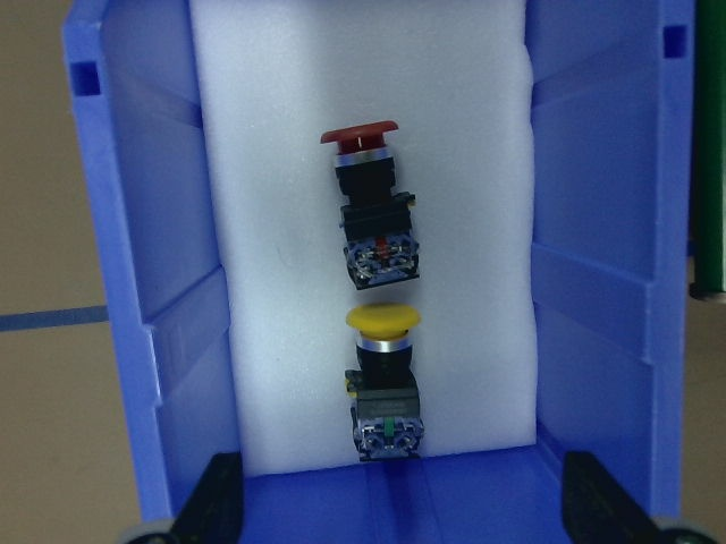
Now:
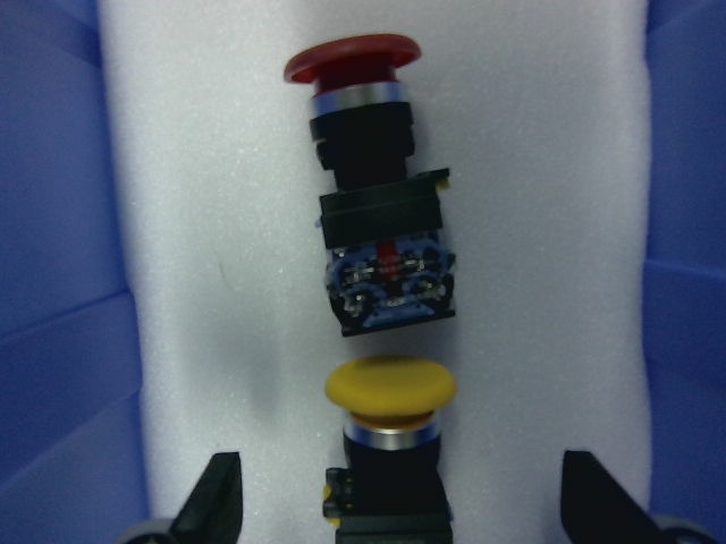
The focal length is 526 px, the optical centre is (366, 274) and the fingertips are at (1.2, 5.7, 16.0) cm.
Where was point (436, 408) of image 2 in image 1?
[409, 329]
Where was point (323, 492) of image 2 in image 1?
[345, 382]
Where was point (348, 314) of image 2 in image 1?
[359, 277]
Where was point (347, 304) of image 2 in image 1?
[359, 271]
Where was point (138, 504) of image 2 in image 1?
[230, 397]
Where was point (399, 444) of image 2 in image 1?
[389, 349]
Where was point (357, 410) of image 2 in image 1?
[365, 330]
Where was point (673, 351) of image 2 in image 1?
[548, 297]
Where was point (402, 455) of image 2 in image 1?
[390, 355]
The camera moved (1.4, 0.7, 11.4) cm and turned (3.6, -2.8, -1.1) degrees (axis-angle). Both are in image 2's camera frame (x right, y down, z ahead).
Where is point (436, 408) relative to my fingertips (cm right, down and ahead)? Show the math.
Match in image 1: (409, 329)
Lens distortion: small
Without the rotation = (409, 329) rotated by (-3.6, 2.8, 1.1) degrees = (434, 364)
Disparity in y = 364 - 408 = -44 px
Pixels from centre = 364 - 274 = 90 px
Depth = (focal length × move down - pixels from centre × move ahead) / disparity = (526 × 0.7 - 90 × 11.4) / (-44) = (368.2 - 1026) / (-44) = -657.8 / (-44) = 14.9 cm
Right of the camera = (x - centre x) × depth / focal length = (436 - 366) × 14.9 / 526 = 2.0 cm
Down from the camera = (y - centre y) × depth / focal length = (408 - 274) × 14.9 / 526 = 3.8 cm
From the fingertips = (right, down, depth) - fingertips = (2.0, 3.8, 14.9) - (1.2, 5.7, 16.0) = (0.8, -1.9, -1.1) cm
Between the fingers? no
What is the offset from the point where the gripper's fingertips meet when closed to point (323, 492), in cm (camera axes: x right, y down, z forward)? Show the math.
Match in image 1: (345, 382)
Lens distortion: small
Without the rotation = (345, 382) rotated by (-3.6, 2.8, 1.1) degrees = (368, 417)
Disparity in y = 417 - 492 = -75 px
Pixels from centre = 417 - 274 = 143 px
Depth = (focal length × move down - pixels from centre × move ahead) / disparity = (526 × 0.7 - 143 × 11.4) / (-75) = (368.2 - 1630.2) / (-75) = -1262 / (-75) = 16.8 cm
Right of the camera = (x - centre x) × depth / focal length = (323 - 366) × 16.8 / 526 = -1.4 cm
Down from the camera = (y - centre y) × depth / focal length = (492 - 274) × 16.8 / 526 = 7.0 cm
From the fingertips = (right, down, depth) - fingertips = (-1.4, 7.0, 16.8) - (1.2, 5.7, 16.0) = (-2.6, 1.3, 0.8) cm
Between the fingers? maybe
